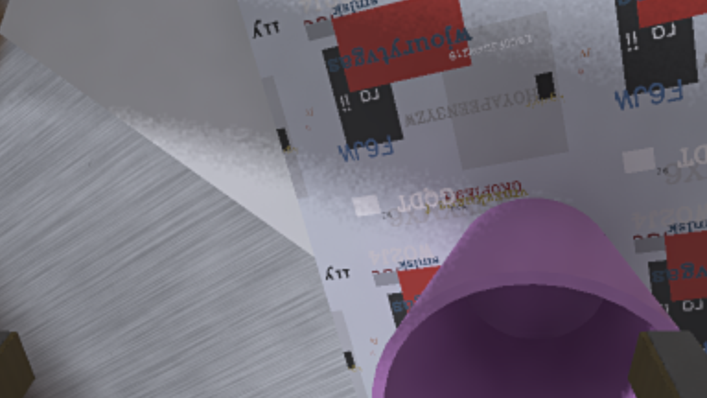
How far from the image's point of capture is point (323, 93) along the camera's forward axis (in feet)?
0.678

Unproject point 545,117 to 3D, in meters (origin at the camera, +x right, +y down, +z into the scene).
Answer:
(0.060, -0.025, 0.191)

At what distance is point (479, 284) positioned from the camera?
0.132m

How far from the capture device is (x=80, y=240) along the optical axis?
0.268m

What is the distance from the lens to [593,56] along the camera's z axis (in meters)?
0.182

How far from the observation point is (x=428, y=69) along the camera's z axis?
195 millimetres

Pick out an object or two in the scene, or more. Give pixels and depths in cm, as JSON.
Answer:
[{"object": "book", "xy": [580, 100], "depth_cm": 18.7}, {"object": "cup", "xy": [527, 382], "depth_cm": 19.6}]

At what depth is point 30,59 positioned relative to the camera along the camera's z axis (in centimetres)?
24.4

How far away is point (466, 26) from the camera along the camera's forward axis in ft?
0.617

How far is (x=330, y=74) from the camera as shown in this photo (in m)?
0.204

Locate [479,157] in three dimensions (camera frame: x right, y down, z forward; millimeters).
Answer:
(41, -13, 201)

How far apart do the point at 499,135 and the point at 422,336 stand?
68mm
